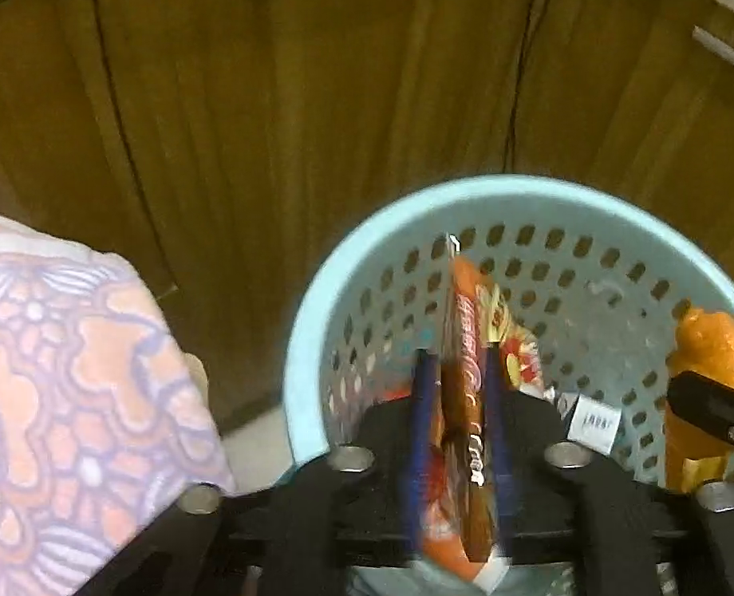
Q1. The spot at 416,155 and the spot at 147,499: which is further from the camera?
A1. the spot at 416,155

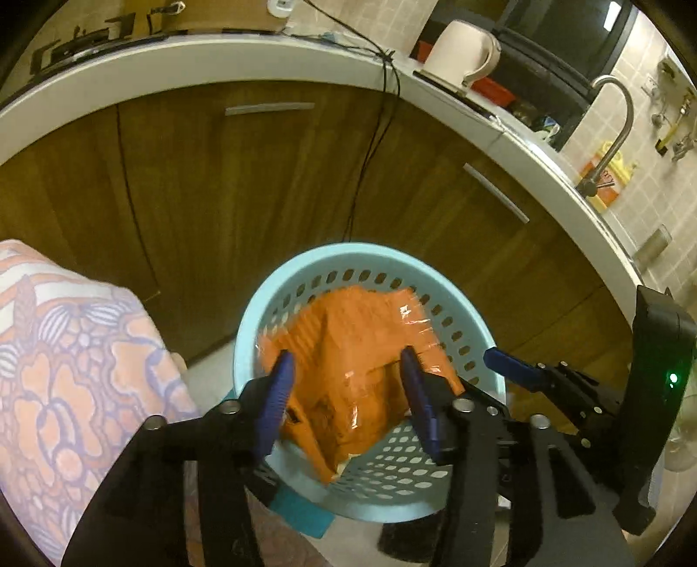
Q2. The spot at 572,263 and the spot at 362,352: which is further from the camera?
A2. the spot at 572,263

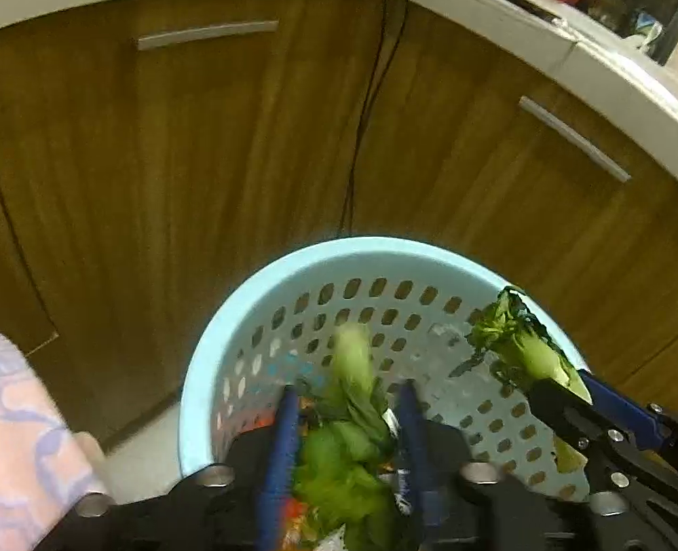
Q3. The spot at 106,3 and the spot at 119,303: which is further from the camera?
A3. the spot at 119,303

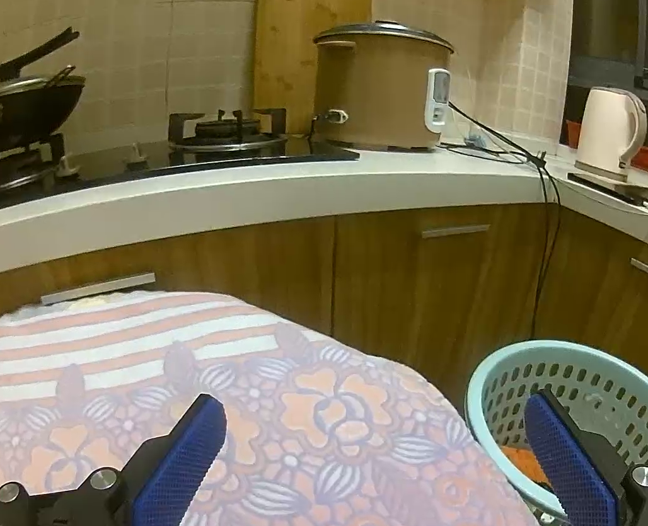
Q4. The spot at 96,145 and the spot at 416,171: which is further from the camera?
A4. the spot at 96,145

